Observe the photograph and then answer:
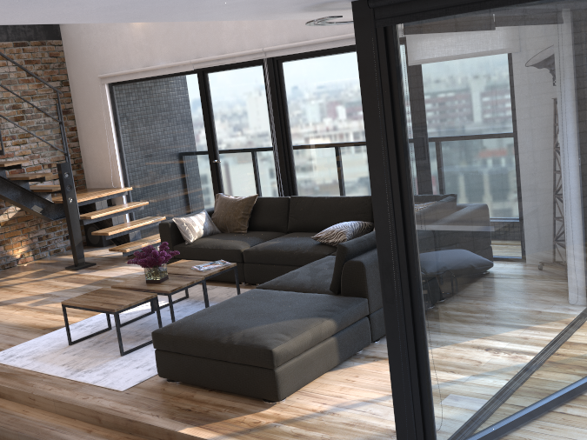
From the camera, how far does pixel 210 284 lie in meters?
7.26

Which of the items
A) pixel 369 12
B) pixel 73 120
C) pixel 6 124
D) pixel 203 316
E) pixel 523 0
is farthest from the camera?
pixel 73 120

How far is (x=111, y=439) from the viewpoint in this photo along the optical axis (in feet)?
14.4

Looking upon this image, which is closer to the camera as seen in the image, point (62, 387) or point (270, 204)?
point (62, 387)

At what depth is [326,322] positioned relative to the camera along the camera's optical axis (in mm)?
4658

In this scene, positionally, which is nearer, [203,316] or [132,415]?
[132,415]

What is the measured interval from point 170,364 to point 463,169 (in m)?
2.57

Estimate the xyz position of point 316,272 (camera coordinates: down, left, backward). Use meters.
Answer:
(0.39, -0.17, -5.68)

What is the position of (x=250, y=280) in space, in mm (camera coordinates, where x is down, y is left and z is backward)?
(547, 394, -6979)

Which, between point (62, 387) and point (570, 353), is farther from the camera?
point (62, 387)

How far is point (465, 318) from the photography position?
309cm

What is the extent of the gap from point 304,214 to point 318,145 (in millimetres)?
871

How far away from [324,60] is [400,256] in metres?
4.71

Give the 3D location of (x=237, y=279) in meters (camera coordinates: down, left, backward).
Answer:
(0.50, 0.47, -6.44)

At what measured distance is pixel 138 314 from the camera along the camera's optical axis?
6.53m

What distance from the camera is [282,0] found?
107 inches

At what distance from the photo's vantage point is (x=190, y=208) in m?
9.12

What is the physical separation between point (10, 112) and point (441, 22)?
640 cm

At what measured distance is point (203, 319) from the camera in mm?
4841

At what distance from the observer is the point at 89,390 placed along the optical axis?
491 centimetres

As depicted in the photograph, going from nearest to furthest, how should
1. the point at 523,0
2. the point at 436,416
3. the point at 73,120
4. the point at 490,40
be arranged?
the point at 523,0 → the point at 490,40 → the point at 436,416 → the point at 73,120

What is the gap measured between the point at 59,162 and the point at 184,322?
4474 millimetres

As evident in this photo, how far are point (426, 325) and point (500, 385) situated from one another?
1.23ft
